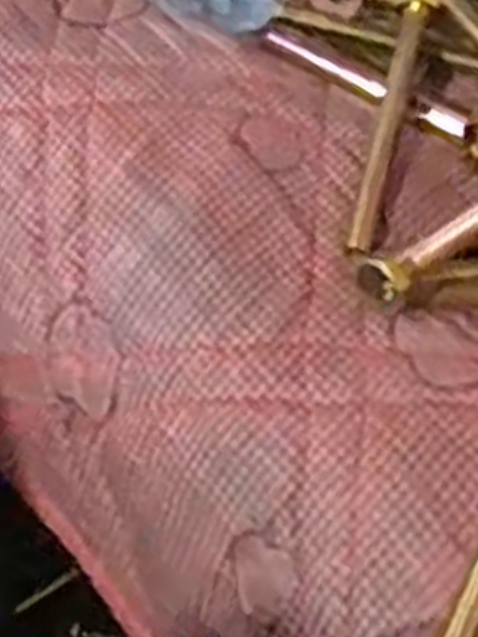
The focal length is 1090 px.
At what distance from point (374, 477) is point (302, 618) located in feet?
0.145

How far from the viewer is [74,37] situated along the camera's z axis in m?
0.395

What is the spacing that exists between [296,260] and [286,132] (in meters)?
0.053

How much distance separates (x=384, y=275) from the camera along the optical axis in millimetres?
317

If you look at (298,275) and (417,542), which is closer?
(417,542)

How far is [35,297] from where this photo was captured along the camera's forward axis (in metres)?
0.383

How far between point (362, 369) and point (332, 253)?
0.043 meters

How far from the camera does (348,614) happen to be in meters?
0.309

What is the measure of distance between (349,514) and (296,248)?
0.087m

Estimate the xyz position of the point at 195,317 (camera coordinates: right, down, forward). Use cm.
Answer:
(-1.4, -0.1, 34.9)

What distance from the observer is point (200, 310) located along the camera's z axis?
0.349 meters

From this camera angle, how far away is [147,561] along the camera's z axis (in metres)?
0.365

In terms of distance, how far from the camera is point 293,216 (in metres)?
0.359

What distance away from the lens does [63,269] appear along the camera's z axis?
37.7cm

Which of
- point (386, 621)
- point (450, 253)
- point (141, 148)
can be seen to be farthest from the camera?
point (141, 148)

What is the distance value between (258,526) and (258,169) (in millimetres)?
117

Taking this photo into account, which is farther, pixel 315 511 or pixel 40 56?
pixel 40 56

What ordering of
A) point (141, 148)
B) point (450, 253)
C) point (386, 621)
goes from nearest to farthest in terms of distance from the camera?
point (386, 621)
point (450, 253)
point (141, 148)

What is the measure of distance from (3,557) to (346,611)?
474 mm

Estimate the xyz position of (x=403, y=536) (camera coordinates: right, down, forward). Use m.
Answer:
(0.046, 0.060, 0.307)

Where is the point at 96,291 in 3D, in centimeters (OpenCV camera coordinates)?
(-4.8, -0.9, 37.0)

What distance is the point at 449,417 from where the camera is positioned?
319 millimetres

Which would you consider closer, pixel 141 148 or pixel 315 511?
pixel 315 511
